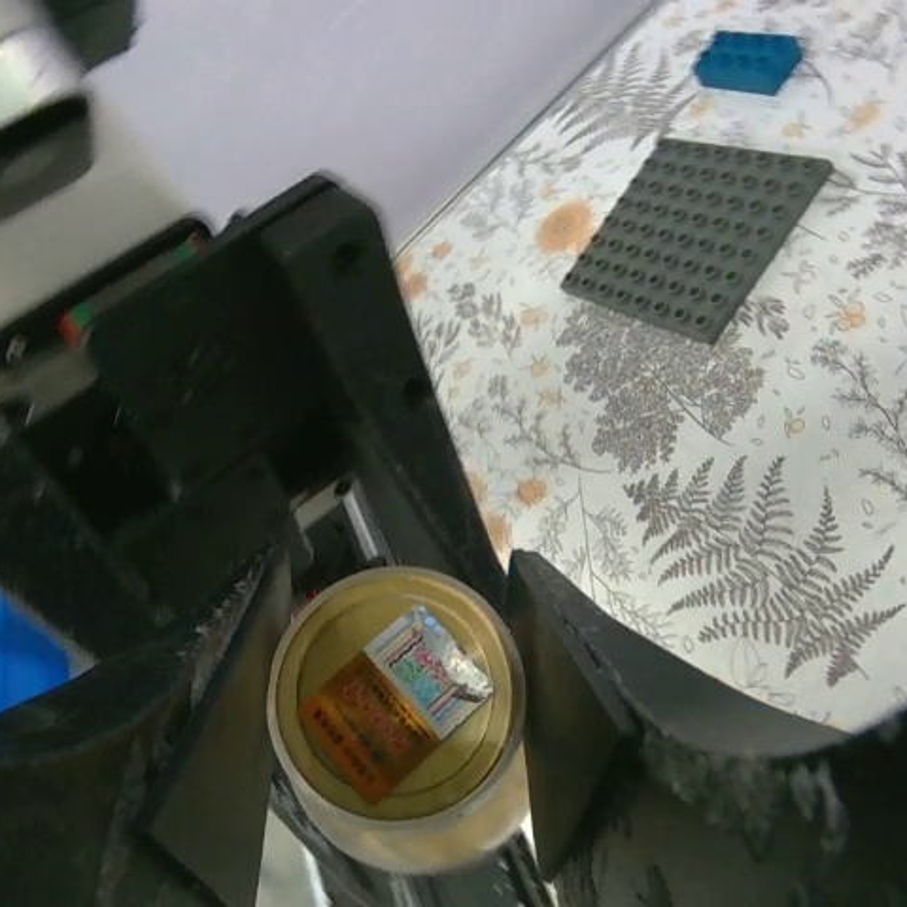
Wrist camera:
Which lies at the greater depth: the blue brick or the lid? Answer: the blue brick
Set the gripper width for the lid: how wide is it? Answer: 37 mm
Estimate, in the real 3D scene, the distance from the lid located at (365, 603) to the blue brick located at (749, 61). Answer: 550 mm
